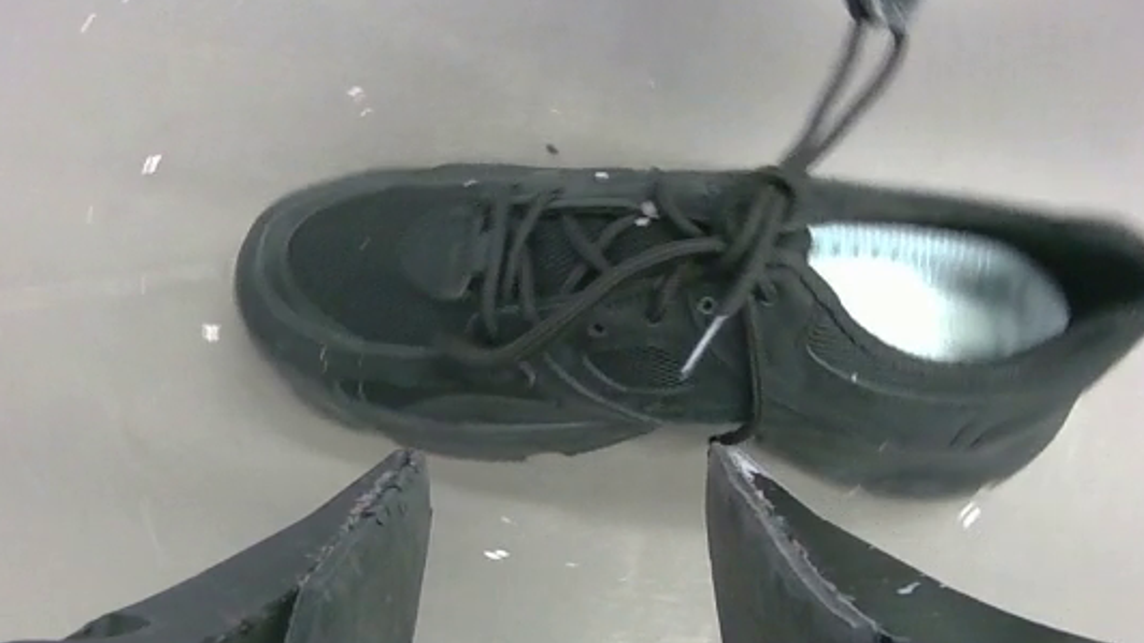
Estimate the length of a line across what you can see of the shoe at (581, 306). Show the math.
Real size ≈ 25.3 cm
Edge pixels: (236, 276), (1125, 354)
Size in pixels = √((1125 − 236)² + (354 − 276)²) = 892 px
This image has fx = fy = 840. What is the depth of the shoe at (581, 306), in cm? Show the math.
Distance = focal length × real size ÷ size in pixels = 840 × 25.3 ÷ 892 = 23.8 cm
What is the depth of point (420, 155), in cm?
33.7
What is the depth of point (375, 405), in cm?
27.1
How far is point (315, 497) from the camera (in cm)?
29.7
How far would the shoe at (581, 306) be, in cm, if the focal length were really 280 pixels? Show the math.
Distance = focal length × real size ÷ size in pixels = 280 × 25.3 ÷ 892 = 7.9 cm
